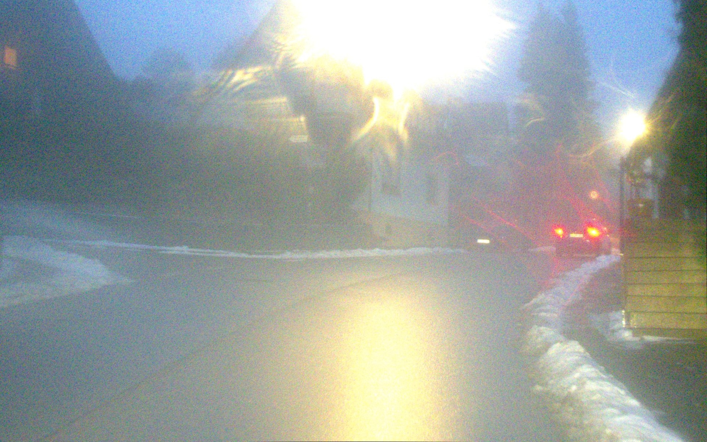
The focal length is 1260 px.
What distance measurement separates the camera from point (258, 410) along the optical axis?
9.54 metres

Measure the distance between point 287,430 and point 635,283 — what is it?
800 centimetres

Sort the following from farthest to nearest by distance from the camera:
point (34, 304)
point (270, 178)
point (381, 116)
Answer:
point (381, 116) → point (270, 178) → point (34, 304)

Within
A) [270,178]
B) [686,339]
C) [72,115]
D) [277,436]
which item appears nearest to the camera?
[277,436]

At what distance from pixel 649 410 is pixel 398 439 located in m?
2.07

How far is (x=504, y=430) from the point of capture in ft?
29.1

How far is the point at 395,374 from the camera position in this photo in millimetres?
11904

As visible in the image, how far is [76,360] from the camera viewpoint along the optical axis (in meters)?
12.2

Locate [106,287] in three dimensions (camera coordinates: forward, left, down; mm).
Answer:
(21230, 4123, 1177)

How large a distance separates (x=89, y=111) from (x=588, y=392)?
28663mm

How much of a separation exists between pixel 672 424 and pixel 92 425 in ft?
13.4

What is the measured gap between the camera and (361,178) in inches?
1779

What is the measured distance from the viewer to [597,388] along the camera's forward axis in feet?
32.2

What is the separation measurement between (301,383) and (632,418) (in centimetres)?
334

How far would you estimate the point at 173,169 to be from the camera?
3668 centimetres

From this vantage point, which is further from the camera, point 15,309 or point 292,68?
point 292,68

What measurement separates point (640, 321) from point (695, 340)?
76 cm

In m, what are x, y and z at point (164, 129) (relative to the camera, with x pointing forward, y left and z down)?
(37.40, 5.53, -2.55)

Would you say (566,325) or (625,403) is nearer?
(625,403)

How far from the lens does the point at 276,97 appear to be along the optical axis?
52526mm

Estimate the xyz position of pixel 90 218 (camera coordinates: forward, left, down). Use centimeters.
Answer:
(3596, 745, 6)

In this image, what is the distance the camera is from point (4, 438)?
317 inches

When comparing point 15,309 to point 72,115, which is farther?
point 72,115
